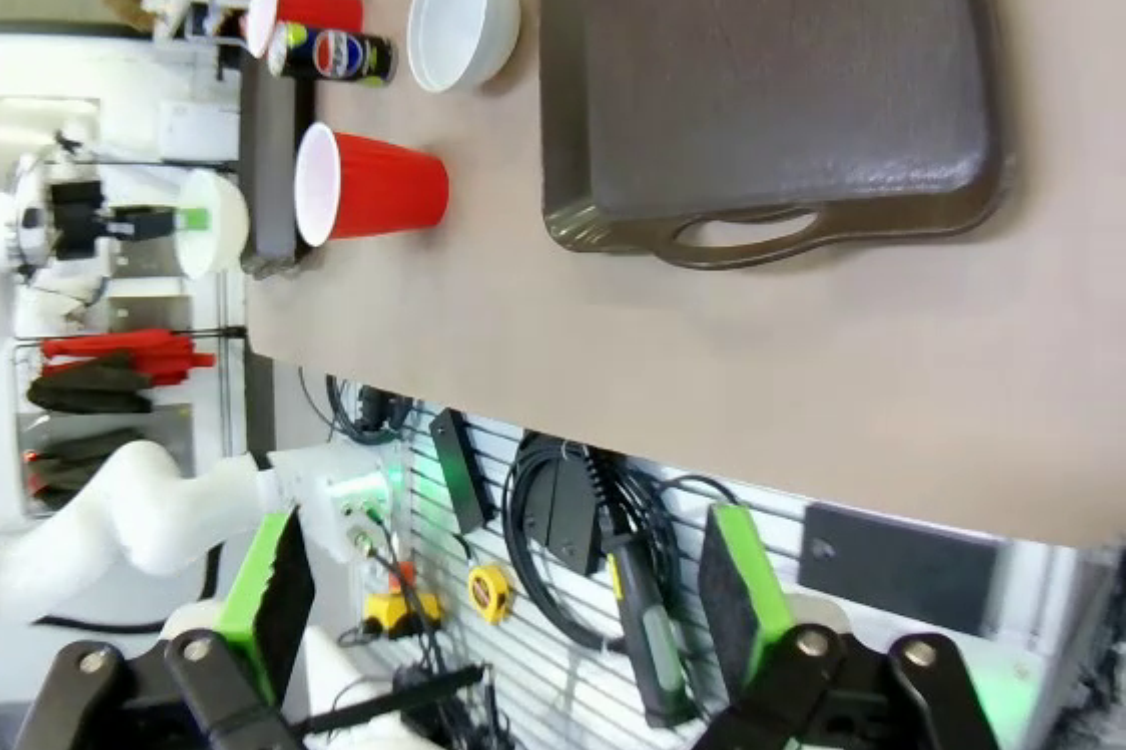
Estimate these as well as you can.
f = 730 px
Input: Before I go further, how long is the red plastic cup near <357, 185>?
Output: 13.2 cm
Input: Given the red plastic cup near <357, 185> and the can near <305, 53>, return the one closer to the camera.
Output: the red plastic cup
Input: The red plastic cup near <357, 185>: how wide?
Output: 7.8 cm
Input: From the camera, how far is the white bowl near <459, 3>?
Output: 54.4 cm
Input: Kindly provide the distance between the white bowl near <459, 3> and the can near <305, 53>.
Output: 16.6 cm
